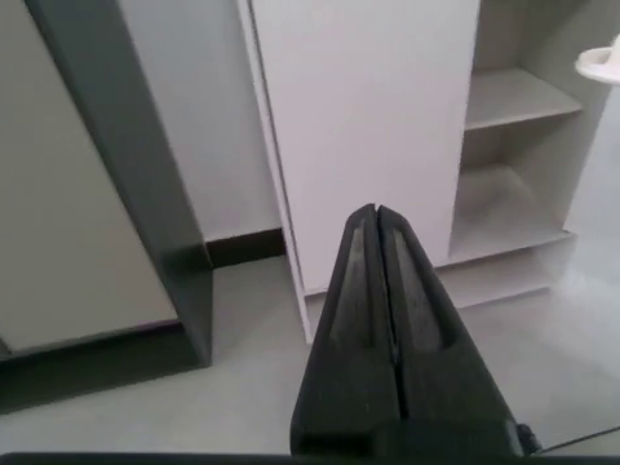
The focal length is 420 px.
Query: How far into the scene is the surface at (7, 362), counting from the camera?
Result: About 578 millimetres.
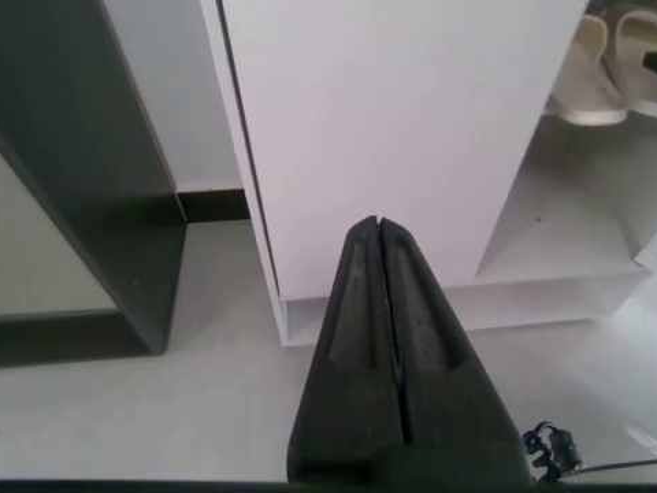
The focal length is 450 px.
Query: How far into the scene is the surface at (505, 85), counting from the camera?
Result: About 261 millimetres.
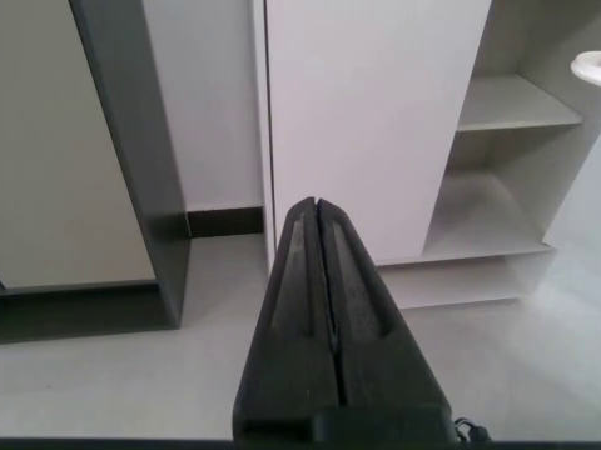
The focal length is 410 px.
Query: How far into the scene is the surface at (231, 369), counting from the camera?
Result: About 527 millimetres.
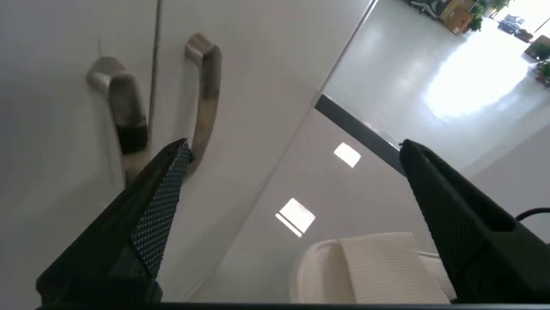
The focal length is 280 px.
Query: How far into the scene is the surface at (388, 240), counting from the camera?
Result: About 250 millimetres.
